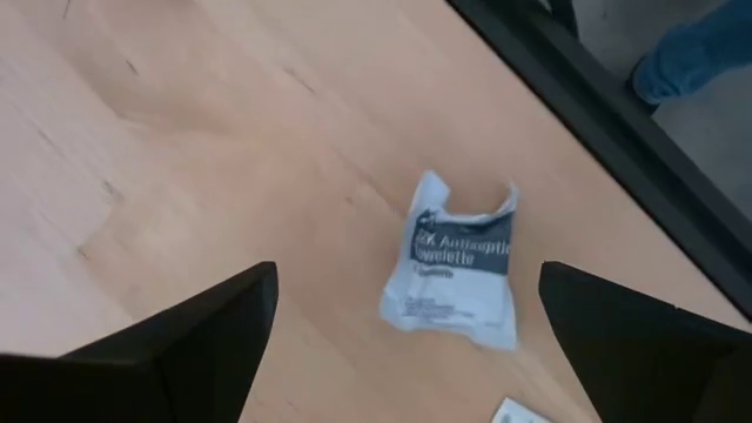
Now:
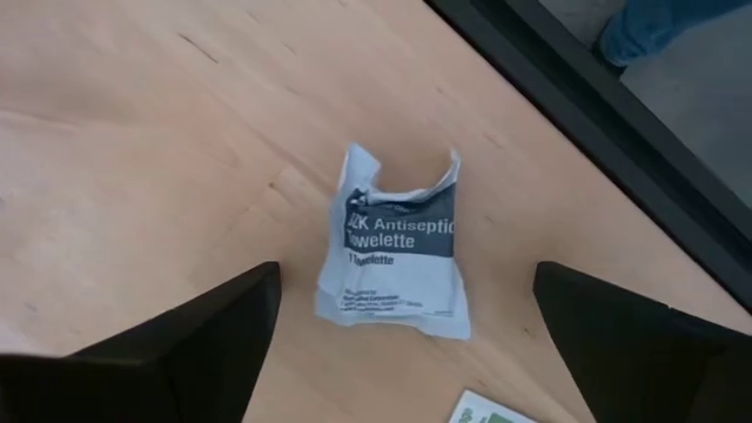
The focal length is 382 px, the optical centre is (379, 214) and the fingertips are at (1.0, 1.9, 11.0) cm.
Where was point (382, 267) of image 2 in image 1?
[443, 279]
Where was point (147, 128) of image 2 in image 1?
[246, 143]
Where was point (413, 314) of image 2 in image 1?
[466, 323]
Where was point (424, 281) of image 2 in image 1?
[479, 295]
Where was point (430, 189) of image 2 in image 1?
[492, 215]
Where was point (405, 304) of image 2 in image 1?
[460, 314]
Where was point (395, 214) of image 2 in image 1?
[459, 234]
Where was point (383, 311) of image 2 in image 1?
[440, 319]
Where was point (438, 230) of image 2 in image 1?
[496, 251]
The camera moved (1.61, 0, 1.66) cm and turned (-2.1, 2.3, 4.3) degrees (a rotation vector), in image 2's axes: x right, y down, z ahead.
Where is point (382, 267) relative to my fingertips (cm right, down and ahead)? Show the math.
Same point in image 1: (443, 279)
Lens distortion: small
Without the rotation = (443, 279) rotated by (2.1, -2.3, -4.3) degrees = (431, 260)
Shift in x = 431 - 382 = 49 px
Pixels from centre = 431 - 379 = 52 px
Depth = (focal length * move right - pixels from centre * move ahead) / shift = (382 * 1.61 - 52 * 1.66) / 49 = (615.02 - 86.32) / 49 = 528.7 / 49 = 10.8 cm
Right of the camera = (x - centre x) * depth / focal length = (382 - 379) * 10.8 / 382 = 0.1 cm
Down from the camera = (y - centre y) * depth / focal length = (267 - 214) * 10.8 / 382 = 1.5 cm
Offset = (right, down, depth) - fingertips = (0.1, 1.5, 10.8) - (1.0, 1.9, 11.0) = (-0.9, -0.4, -0.2) cm
Between the fingers? yes
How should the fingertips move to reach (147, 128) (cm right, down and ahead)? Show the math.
Same point in image 1: (246, 143)
Lens distortion: small
Without the rotation = (246, 143) rotated by (2.1, -2.3, -4.3) degrees = (222, 138)
Shift in x = 222 - 147 = 75 px
Pixels from centre = 222 - 379 = -157 px
Depth = (focal length * move right - pixels from centre * move ahead) / shift = (382 * 1.61 - (-157) * 1.66) / 75 = (615.02 - (-260.62)) / 75 = 875.64 / 75 = 11.7 cm
Right of the camera = (x - centre x) * depth / focal length = (147 - 379) * 11.7 / 382 = -7.1 cm
Down from the camera = (y - centre y) * depth / focal length = (128 - 214) * 11.7 / 382 = -2.6 cm
Offset = (right, down, depth) - fingertips = (-7.1, -2.6, 11.7) - (1.0, 1.9, 11.0) = (-8.1, -4.5, 0.7) cm
Between the fingers? no
